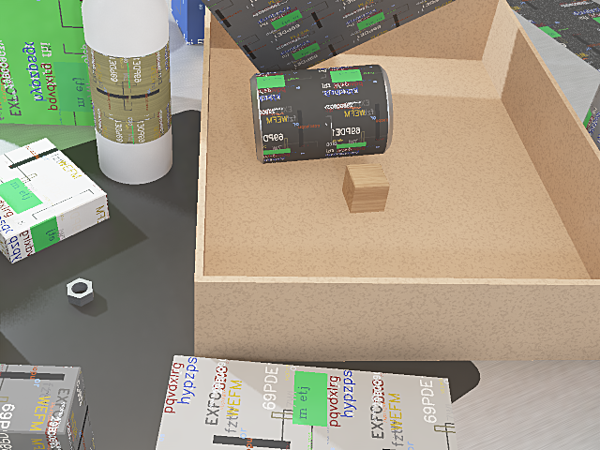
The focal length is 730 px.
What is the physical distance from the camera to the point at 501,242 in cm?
57.4

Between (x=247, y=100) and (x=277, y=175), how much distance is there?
11.4 centimetres

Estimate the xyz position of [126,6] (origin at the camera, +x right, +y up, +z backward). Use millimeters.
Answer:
(-117, 147, -490)

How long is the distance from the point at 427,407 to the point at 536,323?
0.091 meters

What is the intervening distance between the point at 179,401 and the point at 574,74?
0.583m

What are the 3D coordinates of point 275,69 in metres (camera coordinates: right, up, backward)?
(-0.022, 0.136, -0.637)

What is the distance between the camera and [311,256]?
0.542 m

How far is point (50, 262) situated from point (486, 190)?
0.355 metres

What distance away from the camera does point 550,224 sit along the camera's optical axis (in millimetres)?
595

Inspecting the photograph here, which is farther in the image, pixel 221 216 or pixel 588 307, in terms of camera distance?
pixel 221 216

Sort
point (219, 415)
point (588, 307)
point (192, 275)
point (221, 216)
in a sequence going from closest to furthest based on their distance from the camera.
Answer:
point (219, 415), point (588, 307), point (192, 275), point (221, 216)

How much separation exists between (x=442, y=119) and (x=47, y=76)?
1.172 feet

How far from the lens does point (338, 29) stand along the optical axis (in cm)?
61.0

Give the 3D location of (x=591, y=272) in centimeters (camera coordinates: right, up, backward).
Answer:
(22.1, -3.6, -55.3)

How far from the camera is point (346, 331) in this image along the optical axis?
45.7cm

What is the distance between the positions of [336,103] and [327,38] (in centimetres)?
8.0

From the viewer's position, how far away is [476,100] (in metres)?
0.726

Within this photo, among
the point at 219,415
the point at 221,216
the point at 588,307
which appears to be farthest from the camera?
the point at 221,216

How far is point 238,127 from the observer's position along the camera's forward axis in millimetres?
654

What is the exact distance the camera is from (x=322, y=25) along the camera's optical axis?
1.953 feet

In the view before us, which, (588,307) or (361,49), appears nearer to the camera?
(588,307)

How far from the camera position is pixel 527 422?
0.456 m
